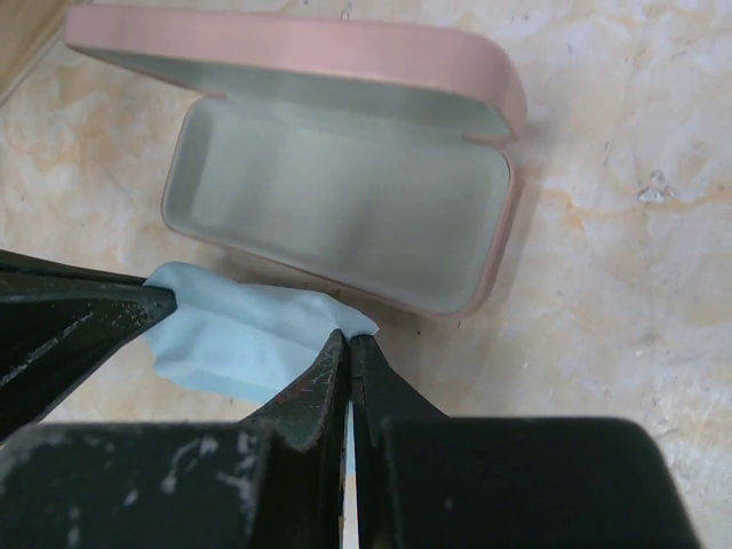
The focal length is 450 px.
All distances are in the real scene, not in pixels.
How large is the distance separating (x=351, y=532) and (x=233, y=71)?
13.0cm

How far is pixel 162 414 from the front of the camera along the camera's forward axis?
0.230 metres

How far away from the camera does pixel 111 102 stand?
0.265 metres

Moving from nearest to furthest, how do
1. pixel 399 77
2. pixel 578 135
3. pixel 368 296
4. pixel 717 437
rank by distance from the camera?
pixel 399 77, pixel 717 437, pixel 578 135, pixel 368 296

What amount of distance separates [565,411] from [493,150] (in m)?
0.103

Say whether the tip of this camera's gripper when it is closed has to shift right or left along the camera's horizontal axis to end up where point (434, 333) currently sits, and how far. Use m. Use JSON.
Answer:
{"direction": "right", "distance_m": 0.031}

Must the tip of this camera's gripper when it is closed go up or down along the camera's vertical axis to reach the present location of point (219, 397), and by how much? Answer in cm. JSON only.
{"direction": "down", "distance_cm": 3.8}

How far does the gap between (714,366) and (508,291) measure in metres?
0.070

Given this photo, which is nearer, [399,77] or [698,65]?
[399,77]

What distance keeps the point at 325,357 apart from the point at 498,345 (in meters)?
0.083

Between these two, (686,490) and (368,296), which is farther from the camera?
(368,296)

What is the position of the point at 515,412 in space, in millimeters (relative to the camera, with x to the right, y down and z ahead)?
(56, 50, 167)

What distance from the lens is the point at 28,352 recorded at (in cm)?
16.1

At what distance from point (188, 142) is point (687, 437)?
0.826 ft

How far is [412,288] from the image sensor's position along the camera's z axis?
0.185 metres

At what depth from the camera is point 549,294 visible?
166 millimetres

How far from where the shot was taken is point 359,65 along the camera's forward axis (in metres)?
0.110

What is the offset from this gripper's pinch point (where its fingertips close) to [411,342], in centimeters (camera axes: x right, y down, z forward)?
(2.2, 0.6, 3.5)

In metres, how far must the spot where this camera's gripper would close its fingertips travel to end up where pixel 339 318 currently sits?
0.013

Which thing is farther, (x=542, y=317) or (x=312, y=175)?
(x=312, y=175)

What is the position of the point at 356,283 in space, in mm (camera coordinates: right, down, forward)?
(-4, 2, 194)

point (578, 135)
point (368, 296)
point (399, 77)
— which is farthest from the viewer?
point (368, 296)

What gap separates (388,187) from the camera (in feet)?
0.636

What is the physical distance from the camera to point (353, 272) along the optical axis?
19.5 cm

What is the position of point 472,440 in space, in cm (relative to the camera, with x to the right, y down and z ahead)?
(0.8, 1.2, 3.3)

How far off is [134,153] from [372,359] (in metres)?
0.215

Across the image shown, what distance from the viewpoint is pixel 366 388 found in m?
0.094
